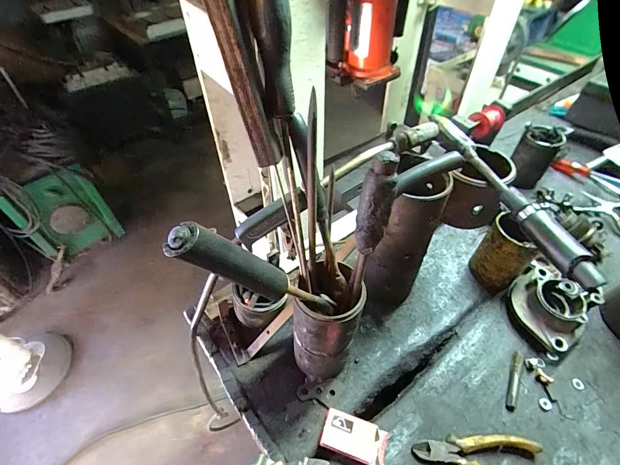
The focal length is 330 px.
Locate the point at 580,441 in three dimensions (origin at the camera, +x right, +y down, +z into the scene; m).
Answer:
(0.350, 0.270, 0.429)

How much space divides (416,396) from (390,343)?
77mm

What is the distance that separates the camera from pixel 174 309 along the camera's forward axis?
152.4cm

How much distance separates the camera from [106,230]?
5.484 feet

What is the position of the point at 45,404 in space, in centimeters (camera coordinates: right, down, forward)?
(-100.3, 65.1, 125.9)

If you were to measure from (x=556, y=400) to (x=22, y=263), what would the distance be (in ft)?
6.463

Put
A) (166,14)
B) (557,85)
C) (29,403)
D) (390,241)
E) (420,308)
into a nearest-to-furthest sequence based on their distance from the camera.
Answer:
(390,241), (420,308), (557,85), (29,403), (166,14)

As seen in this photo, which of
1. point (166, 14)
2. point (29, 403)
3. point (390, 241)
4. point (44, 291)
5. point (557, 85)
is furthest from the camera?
point (166, 14)

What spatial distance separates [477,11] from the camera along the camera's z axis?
111.9 cm

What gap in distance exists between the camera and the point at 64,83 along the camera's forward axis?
197.6 cm

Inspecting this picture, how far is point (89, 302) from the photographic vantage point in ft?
5.171

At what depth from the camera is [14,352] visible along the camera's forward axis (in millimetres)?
1331

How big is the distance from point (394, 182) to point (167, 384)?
135.7 cm

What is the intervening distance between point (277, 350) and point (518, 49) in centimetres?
117.4

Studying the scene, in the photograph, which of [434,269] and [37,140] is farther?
[37,140]

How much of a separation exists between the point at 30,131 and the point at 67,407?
1095mm

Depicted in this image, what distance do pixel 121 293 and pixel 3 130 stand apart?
2.697ft

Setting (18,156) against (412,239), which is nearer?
(412,239)

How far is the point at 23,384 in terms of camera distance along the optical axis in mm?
1274

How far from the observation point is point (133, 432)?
3.920ft

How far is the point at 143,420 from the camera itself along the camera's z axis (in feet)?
3.985

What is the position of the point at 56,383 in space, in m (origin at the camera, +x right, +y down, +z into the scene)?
(-1.003, 0.595, 1.312)

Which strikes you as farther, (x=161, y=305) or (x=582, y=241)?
(x=161, y=305)
